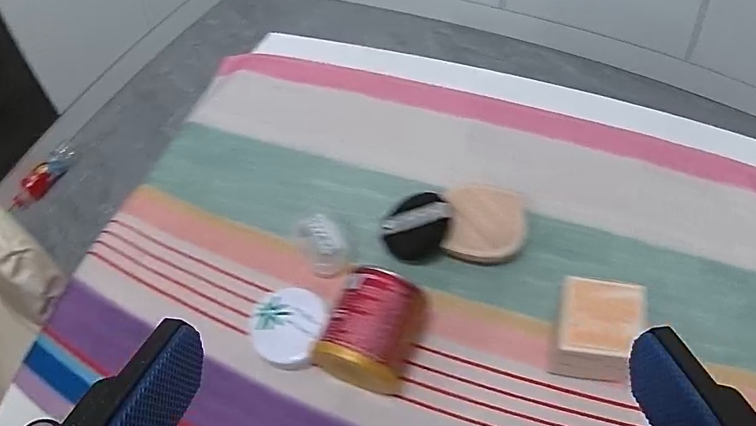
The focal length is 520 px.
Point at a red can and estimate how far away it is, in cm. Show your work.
Location: (375, 322)
Endpoints: (331, 312), (412, 343)
Span in the image = sqrt((412 - 331)^2 + (343 - 312)^2) = 87 px
Physical span ≈ 5.1 cm
Distance from the camera = focal length * physical span / span in the image = 520 * 5.1 / 87 = 30.5 cm
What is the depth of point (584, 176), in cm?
40.4
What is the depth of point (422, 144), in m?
0.437
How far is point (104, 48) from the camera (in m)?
1.183
